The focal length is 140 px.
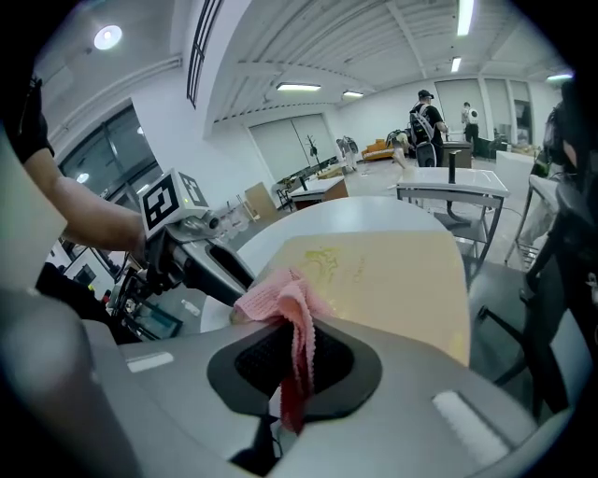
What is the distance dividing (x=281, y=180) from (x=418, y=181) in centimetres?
419.0

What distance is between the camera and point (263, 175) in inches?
152.60

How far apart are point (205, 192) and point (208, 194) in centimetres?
10.2

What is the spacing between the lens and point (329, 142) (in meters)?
5.239

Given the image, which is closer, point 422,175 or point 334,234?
point 334,234

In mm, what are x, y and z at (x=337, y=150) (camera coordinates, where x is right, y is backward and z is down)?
(1686, -5313, -3975)

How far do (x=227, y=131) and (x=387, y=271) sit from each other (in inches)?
179.05

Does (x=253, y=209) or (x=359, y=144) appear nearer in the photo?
(x=253, y=209)

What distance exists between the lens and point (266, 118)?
3468 millimetres

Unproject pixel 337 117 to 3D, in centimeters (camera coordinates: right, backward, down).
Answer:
(175.6, -495.2, -564.1)

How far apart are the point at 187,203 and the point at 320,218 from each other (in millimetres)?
312

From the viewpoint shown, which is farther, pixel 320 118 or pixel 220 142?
pixel 320 118

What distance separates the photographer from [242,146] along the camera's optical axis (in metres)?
3.287

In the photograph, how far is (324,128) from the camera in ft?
16.242

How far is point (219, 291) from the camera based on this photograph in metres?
0.141

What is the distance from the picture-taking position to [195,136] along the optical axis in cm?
249.2

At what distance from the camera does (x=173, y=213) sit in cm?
11.9
